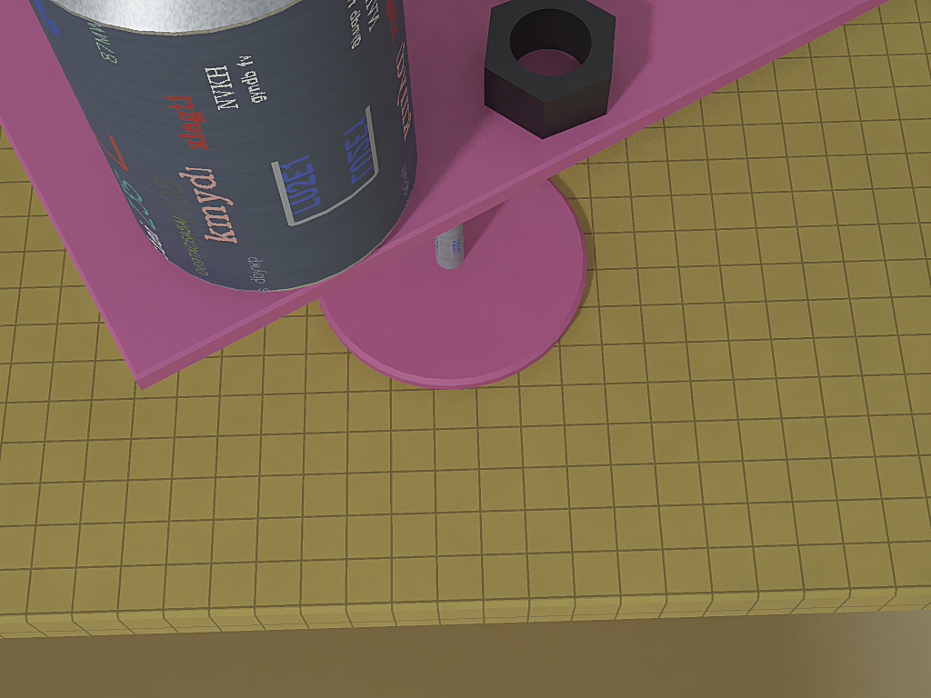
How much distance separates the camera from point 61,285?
1.836 ft

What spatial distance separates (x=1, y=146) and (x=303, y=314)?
0.16 metres

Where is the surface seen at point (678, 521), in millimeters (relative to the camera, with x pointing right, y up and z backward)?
(82, -66, -514)

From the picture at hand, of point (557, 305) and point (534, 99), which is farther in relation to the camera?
point (557, 305)

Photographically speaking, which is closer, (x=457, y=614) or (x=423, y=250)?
(x=457, y=614)

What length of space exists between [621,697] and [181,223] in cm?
87.7

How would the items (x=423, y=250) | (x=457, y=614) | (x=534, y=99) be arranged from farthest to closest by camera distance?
1. (x=423, y=250)
2. (x=457, y=614)
3. (x=534, y=99)

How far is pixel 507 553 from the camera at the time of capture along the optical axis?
1.673ft

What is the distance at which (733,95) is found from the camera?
1.943 feet

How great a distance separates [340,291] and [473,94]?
20.6cm

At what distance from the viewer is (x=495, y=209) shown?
56.2cm

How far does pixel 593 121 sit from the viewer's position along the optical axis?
34.9cm

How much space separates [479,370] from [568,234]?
0.07 metres

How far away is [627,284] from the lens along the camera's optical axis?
55.5 centimetres

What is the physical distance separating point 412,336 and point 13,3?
0.22 metres

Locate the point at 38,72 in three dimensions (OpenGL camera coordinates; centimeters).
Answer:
(-11.4, 7.4, -35.8)

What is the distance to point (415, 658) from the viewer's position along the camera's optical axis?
1.11 meters

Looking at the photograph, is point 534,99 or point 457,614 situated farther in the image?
point 457,614

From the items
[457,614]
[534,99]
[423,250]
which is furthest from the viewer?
[423,250]

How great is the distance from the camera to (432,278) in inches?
21.61

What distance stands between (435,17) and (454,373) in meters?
0.20

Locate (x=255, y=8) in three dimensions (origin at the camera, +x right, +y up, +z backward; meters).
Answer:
(-0.037, 0.059, -0.233)

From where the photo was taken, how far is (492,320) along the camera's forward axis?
0.54 meters
